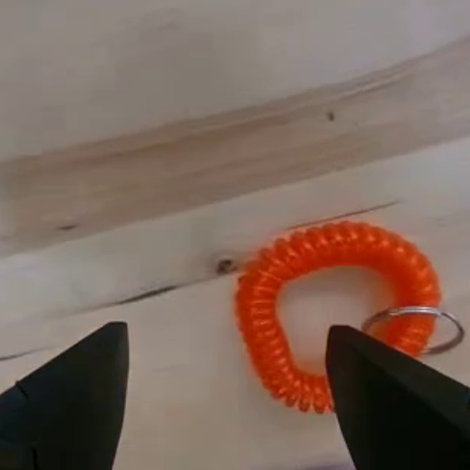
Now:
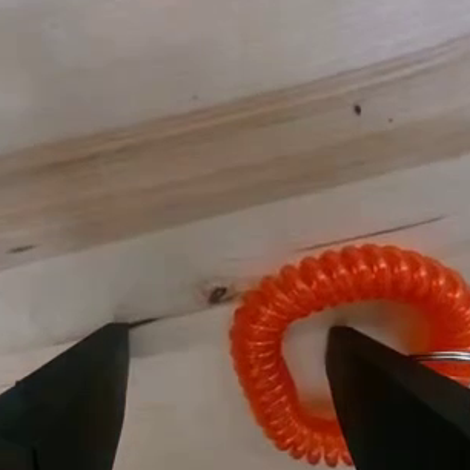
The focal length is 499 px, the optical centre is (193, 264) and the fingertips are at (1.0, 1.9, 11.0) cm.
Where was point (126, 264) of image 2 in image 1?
[151, 242]
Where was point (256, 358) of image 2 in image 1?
[256, 316]
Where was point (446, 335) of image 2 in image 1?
[407, 293]
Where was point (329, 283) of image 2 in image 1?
[314, 252]
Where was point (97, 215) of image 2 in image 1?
[130, 199]
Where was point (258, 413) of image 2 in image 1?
[257, 365]
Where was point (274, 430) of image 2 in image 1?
[269, 380]
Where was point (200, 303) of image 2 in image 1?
[210, 273]
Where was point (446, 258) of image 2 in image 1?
[403, 233]
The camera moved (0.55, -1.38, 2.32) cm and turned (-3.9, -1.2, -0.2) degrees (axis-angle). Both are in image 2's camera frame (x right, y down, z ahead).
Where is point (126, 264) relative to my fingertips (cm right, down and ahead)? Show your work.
Match in image 1: (151, 242)
Lens distortion: small
Corrected for the turn = (151, 242) rotated by (3.9, 1.2, 0.2) degrees = (161, 208)
Parallax in y = 208 - 264 = -56 px
Pixels from centre = 208 - 264 = -56 px
Depth = (focal length * move down - pixels from centre * move ahead) / parallax = (499 * (-1.38) - (-56) * 2.32) / (-56) = (-688.62 - (-129.92)) / (-56) = -558.7 / (-56) = 10.0 cm
Right of the camera = (x - centre x) * depth / focal length = (126 - 193) * 10.0 / 499 = -1.3 cm
Down from the camera = (y - centre y) * depth / focal length = (264 - 264) * 10.0 / 499 = 0.0 cm
From the fingertips = (right, down, depth) - fingertips = (-1.3, 0.0, 10.0) - (1.0, 1.9, 11.0) = (-2.3, -1.9, -1.0) cm
If I closed now, would that point be between the fingertips? no
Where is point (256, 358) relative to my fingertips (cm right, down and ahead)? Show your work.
Match in image 1: (256, 316)
Lens distortion: small
Corrected for the turn = (256, 316) rotated by (3.9, 1.2, 0.2) degrees = (266, 282)
Parallax in y = 282 - 358 = -76 px
Pixels from centre = 282 - 264 = 18 px
Depth = (focal length * move down - pixels from centre * move ahead) / parallax = (499 * (-1.38) - 18 * 2.32) / (-76) = (-688.62 - 41.76) / (-76) = -730.38 / (-76) = 9.6 cm
Right of the camera = (x - centre x) * depth / focal length = (256 - 193) * 9.6 / 499 = 1.2 cm
Down from the camera = (y - centre y) * depth / focal length = (358 - 264) * 9.6 / 499 = 1.8 cm
From the fingertips = (right, down, depth) - fingertips = (1.2, 1.8, 9.6) - (1.0, 1.9, 11.0) = (0.2, -0.1, -1.4) cm
If I closed now, would that point be between the fingertips? yes
